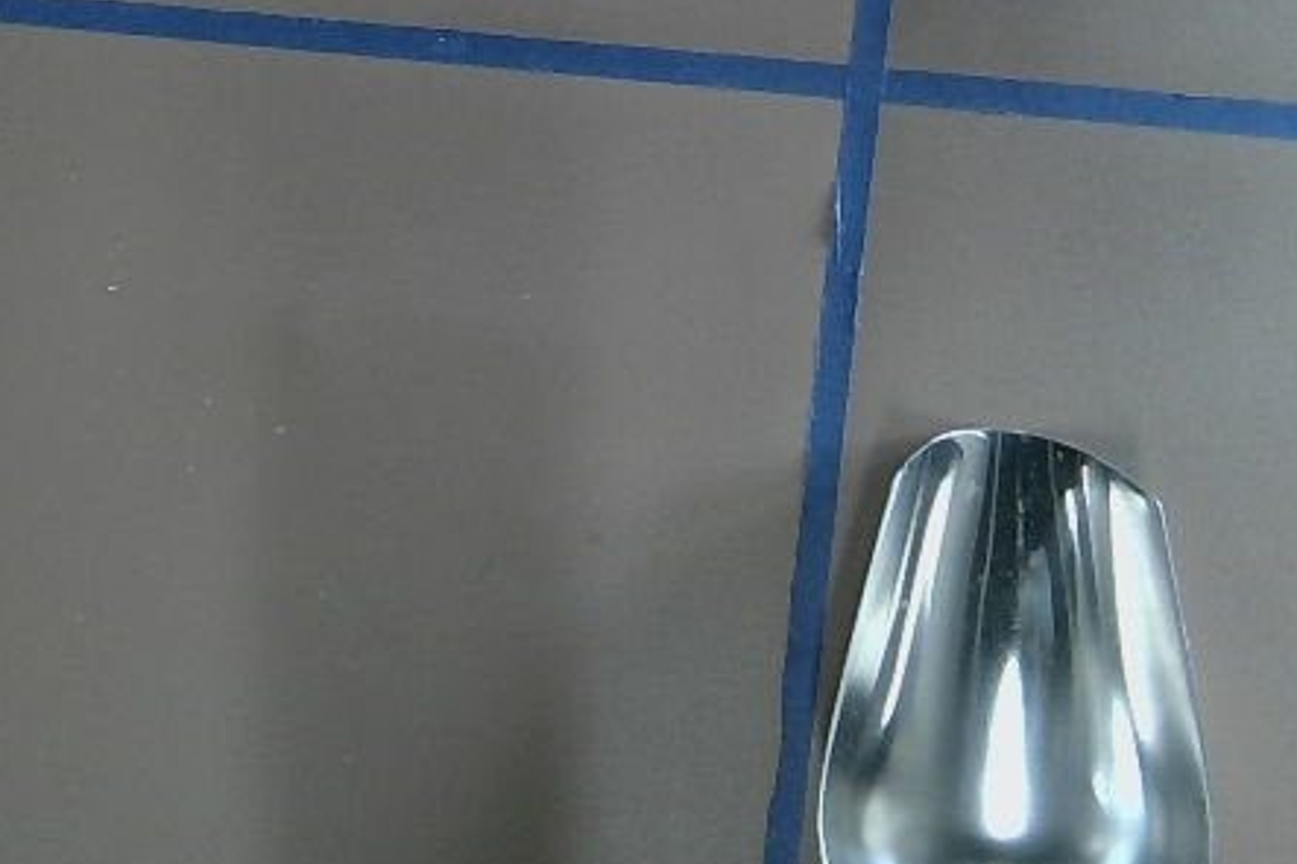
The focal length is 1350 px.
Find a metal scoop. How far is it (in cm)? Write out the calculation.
Location: (1011, 774)
Opposite edges: (838, 704), (1193, 704)
Size in the image = 1193 - 838 = 355 px
Real size: about 9.4 cm
Distance from the camera = focal length * real size / size in the image = 1350 * 9.4 / 355 = 35.7 cm
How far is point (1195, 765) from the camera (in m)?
0.36
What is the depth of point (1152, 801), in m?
0.36
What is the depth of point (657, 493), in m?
0.39
